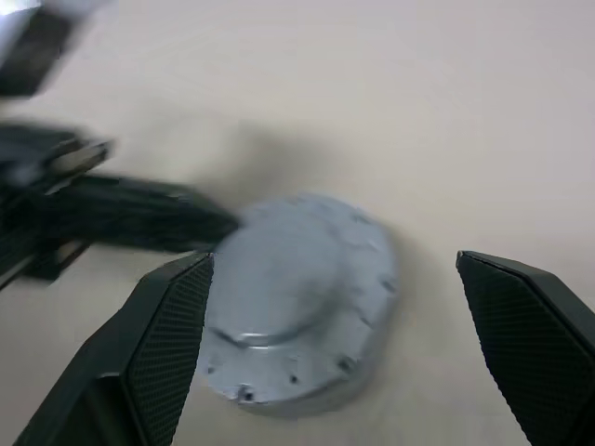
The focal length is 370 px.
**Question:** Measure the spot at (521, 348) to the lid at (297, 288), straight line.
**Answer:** Roughly 3.0 inches.

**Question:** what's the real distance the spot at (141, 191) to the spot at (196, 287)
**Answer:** roughly 2.9 inches

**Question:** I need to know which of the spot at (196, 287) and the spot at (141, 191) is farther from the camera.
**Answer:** It's the spot at (141, 191).

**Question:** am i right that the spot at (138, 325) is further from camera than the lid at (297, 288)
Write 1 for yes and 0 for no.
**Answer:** 0

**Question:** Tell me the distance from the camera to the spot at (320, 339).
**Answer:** Roughly 4.9 inches from the viewpoint.

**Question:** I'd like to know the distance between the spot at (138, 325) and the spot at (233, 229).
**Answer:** Straight line: 3.6 inches.

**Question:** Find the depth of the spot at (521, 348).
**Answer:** 2.8 inches or so.

